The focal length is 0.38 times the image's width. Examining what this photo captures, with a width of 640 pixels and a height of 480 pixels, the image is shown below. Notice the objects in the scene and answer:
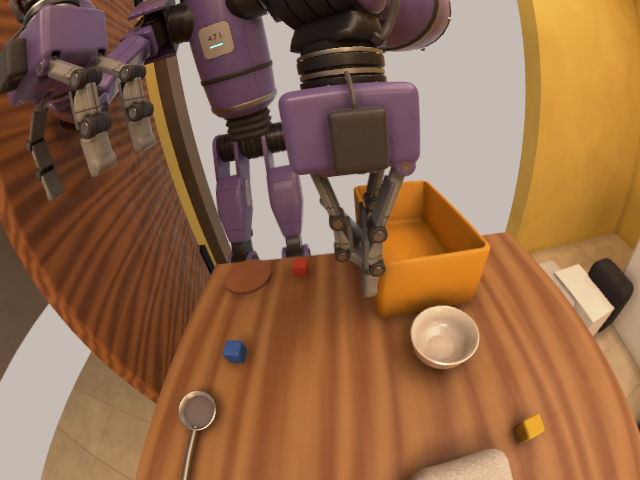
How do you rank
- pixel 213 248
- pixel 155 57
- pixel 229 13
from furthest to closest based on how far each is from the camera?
pixel 213 248 > pixel 155 57 > pixel 229 13

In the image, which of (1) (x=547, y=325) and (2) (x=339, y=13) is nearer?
(2) (x=339, y=13)

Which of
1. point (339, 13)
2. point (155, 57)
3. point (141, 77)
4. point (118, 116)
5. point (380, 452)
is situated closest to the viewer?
point (339, 13)

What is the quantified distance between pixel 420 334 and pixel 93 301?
0.551m

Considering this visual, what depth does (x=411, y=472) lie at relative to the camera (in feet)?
0.430

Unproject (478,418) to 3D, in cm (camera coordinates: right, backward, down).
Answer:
(15.3, -15.5, 17.2)

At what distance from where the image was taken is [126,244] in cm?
50.4

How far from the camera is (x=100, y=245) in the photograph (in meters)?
0.384

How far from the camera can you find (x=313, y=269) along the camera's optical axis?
0.386 meters

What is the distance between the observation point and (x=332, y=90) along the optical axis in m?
0.125

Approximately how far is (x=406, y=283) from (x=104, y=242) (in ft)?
1.981

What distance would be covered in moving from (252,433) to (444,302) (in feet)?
0.868

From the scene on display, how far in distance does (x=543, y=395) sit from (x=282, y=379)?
0.295 m

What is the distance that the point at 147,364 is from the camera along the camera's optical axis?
420mm

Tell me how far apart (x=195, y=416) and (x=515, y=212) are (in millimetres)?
1740

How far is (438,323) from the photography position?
9.81 inches

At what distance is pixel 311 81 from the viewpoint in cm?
13.5

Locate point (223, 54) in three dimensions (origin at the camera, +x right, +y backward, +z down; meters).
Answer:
(-0.249, -0.469, -0.479)

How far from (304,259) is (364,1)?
33.3 cm

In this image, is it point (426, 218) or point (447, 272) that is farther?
point (426, 218)

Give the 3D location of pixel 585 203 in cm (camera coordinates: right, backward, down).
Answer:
(199.5, -103.3, -27.4)

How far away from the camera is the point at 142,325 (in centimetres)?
46.8

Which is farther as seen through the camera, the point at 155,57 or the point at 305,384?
the point at 155,57
